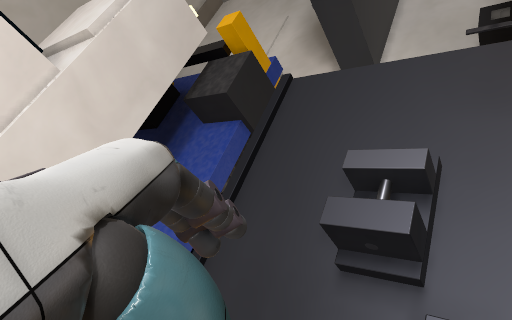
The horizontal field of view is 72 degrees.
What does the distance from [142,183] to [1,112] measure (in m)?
1.692

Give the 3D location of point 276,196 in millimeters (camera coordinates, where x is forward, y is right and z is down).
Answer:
(765, 45, 80)

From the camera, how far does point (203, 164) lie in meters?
2.191

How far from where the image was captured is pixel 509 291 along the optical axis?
1.486ft

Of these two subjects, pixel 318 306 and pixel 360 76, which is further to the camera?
pixel 360 76

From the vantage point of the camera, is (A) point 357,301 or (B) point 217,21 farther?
(B) point 217,21

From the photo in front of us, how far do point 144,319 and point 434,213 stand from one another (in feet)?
1.862

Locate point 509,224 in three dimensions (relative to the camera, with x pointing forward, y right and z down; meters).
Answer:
(0.502, 0.362, 0.092)

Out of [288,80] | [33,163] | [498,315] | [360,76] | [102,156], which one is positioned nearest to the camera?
[102,156]

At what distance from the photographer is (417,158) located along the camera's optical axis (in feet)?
1.732

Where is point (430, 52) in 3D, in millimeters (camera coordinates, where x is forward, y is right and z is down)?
(2062, 1025, -631)

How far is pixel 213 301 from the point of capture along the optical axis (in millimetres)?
104

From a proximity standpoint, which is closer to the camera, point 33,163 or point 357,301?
point 357,301

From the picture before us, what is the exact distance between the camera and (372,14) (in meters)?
2.134

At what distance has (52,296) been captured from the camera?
0.231 feet

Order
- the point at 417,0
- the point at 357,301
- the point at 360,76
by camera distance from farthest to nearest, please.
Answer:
the point at 417,0 → the point at 360,76 → the point at 357,301

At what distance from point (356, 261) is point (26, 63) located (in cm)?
162.1

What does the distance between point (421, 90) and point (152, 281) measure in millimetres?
779

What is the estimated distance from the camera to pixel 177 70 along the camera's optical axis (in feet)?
7.008

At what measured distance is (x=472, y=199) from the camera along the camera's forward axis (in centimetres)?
55.0

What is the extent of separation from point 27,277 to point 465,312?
0.538 metres

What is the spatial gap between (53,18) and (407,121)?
3332 millimetres

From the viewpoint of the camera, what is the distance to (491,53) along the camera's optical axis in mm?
714
